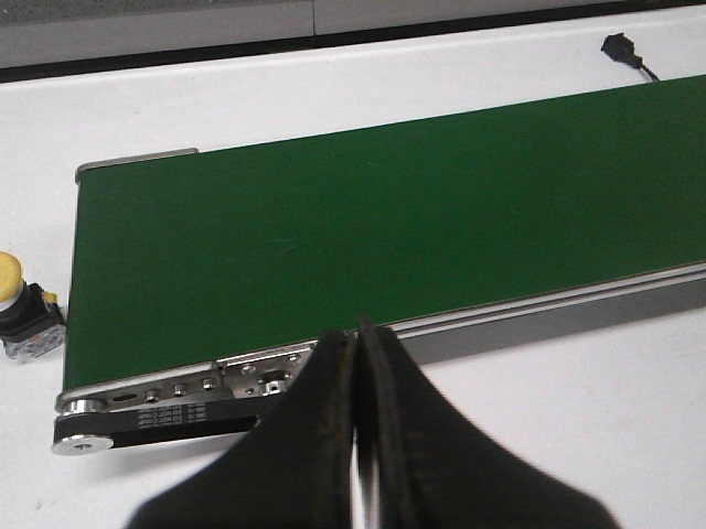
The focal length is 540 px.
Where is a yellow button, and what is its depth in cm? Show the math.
Location: (11, 269)
Endpoints: (11, 255), (11, 297)
Size in the image = 297 − 255 = 42 px
Actual size ≈ 2.5 cm
Distance = focal length × actual size ÷ size in the image = 540 × 2.5 ÷ 42 = 32.1 cm
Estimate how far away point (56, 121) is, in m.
0.476
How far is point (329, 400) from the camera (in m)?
0.080
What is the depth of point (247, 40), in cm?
52.8
